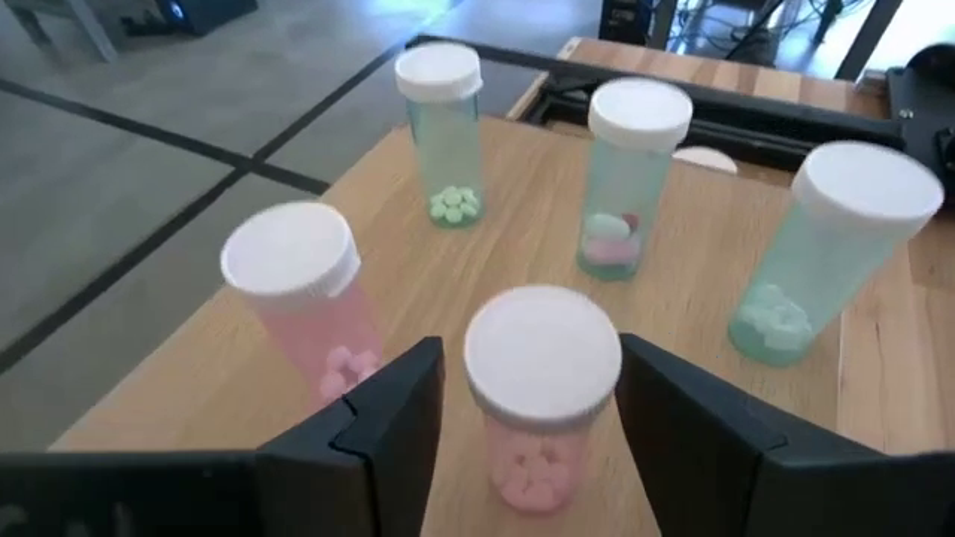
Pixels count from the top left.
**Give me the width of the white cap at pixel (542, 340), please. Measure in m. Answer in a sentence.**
The span of the white cap at pixel (542, 340) from edge to edge is 0.027 m.

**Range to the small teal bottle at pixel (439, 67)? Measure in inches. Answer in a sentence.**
The range from the camera to the small teal bottle at pixel (439, 67) is 5.7 in.

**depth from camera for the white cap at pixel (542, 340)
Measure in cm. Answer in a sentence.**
The distance from the camera to the white cap at pixel (542, 340) is 8.7 cm.

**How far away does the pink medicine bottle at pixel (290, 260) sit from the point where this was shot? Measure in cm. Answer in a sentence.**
The range from the camera to the pink medicine bottle at pixel (290, 260) is 9.6 cm.

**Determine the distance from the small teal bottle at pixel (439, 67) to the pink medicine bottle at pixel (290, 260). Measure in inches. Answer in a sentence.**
Measured in 3D, the distance from the small teal bottle at pixel (439, 67) to the pink medicine bottle at pixel (290, 260) is 3.2 in.

